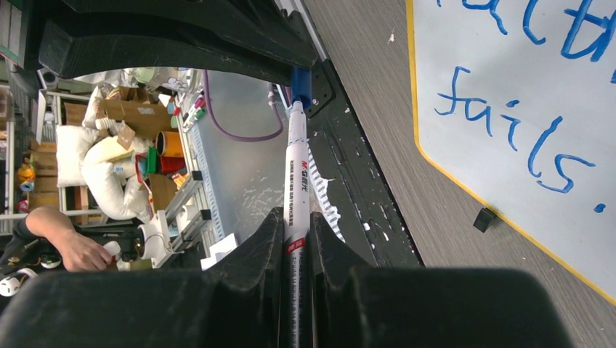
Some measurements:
How much farther than the spot at (x=122, y=301) is the white marker seen at (x=296, y=167) from the camera, in mm? Answer: 99 mm
How much farther than the spot at (x=611, y=217) is the spot at (x=136, y=179) from the camera, in mm? Answer: 2804 mm
How much farther than the spot at (x=199, y=46) is the spot at (x=99, y=220) from the camera, in mm? Answer: 3150 mm
Is the spot at (x=522, y=180) nearer the camera than the spot at (x=132, y=188), or is it the reverse? Answer: the spot at (x=522, y=180)
Based on this photo, what's the distance between the white marker seen at (x=296, y=167) and the spot at (x=132, y=188), in mm? Answer: 3291 mm
Estimate the real-world distance between the spot at (x=199, y=46) and the spot at (x=611, y=217). Report lengths in mm. Answer: 264 mm
I want to know how far the spot at (x=122, y=301) is from the spot at (x=522, y=180). Report lengths in mm. Answer: 291 mm
